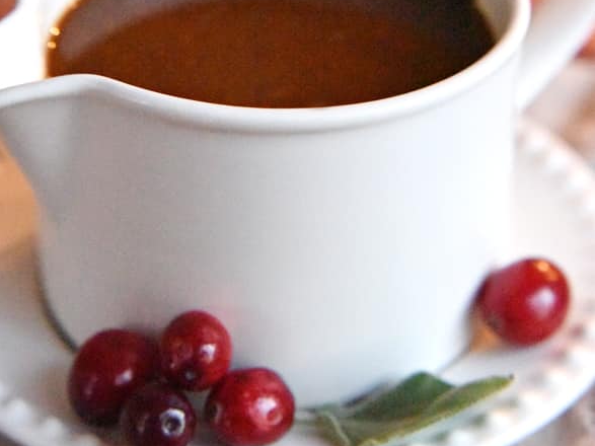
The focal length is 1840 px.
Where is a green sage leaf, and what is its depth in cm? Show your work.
Pixel: (399, 410)
Edge pixels: (320, 433), (510, 379)
Span in the image = sqrt((510 - 320)^2 + (433 - 379)^2) = 198 px
True span: about 3.4 cm
Depth = focal length * true span / span in the image = 1840 * 3.4 / 198 = 31.6 cm
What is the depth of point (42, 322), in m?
0.344
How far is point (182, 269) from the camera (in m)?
0.316
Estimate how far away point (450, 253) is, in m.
0.325
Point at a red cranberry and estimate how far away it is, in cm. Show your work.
Pixel: (109, 374)
Edge pixels: (78, 415), (140, 333)
Span in the image = sqrt((140 - 78)^2 + (415 - 333)^2) = 103 px
True span: about 1.8 cm
Depth = focal length * true span / span in the image = 1840 * 1.8 / 103 = 32.2 cm
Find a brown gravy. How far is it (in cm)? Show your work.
Pixel: (274, 27)
Edge pixels: (51, 33), (485, 23)
Span in the image = sqrt((485 - 51)^2 + (33 - 23)^2) = 434 px
True span: about 8.2 cm
Depth = focal length * true span / span in the image = 1840 * 8.2 / 434 = 34.8 cm
